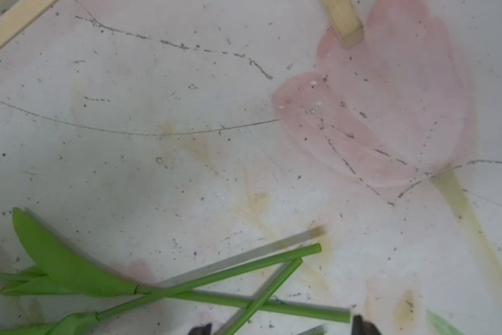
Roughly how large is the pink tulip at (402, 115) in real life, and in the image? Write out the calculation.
Actual span ≈ 9.6 cm
Edge pixels: (325, 34), (447, 163)
Span in the image = √((447 − 325)² + (163 − 34)²) = 178 px
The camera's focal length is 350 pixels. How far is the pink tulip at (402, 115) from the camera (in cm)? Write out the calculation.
Depth = focal length × actual span ÷ span in the image = 350 × 9.6 ÷ 178 = 18.9 cm
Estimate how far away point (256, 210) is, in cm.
21.6
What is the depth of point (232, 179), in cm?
21.9
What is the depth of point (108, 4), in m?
0.242
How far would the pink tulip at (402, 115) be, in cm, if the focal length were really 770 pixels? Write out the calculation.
Depth = focal length × actual span ÷ span in the image = 770 × 9.6 ÷ 178 = 41.5 cm
